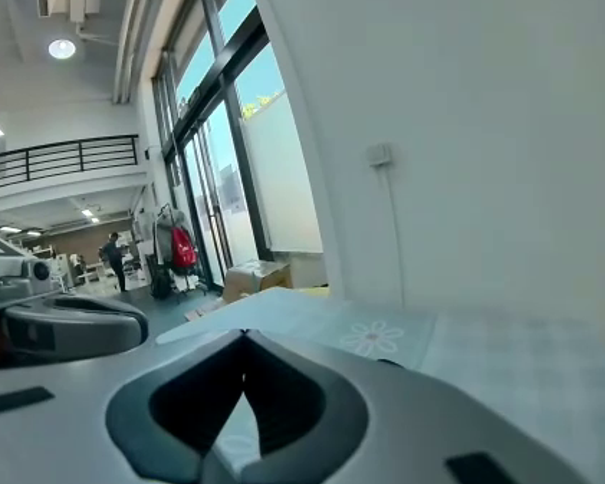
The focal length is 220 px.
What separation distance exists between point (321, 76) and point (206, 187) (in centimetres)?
224.6

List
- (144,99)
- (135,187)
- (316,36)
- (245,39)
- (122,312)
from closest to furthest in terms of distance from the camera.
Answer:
(122,312)
(316,36)
(245,39)
(144,99)
(135,187)

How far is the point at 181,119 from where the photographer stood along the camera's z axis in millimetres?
2480

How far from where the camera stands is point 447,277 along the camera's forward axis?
2.636ft

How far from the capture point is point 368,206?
0.960 m

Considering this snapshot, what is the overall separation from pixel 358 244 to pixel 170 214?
9.709ft

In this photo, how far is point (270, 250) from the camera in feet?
6.943

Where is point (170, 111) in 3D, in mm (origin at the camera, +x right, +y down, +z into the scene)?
(-2308, -2405, 3025)

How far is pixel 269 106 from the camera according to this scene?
5.363ft

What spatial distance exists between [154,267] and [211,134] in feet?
8.306

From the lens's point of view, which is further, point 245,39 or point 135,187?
point 135,187

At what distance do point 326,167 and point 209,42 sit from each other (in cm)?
280.5

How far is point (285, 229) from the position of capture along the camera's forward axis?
76.29 inches

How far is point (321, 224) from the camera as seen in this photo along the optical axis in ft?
3.703

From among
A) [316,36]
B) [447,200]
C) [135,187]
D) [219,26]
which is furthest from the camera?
[135,187]

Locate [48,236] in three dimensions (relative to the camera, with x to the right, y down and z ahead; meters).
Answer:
(-5.656, 0.000, 2.803)

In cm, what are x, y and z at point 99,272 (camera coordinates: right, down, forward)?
(-471.9, 83.7, 371.9)

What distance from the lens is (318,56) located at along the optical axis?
87.2cm

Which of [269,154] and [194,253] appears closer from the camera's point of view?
[269,154]

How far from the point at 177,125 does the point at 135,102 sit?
8.587ft

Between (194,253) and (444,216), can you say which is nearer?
(444,216)

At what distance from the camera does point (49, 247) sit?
284.3 cm

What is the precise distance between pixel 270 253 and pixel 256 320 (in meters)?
1.386
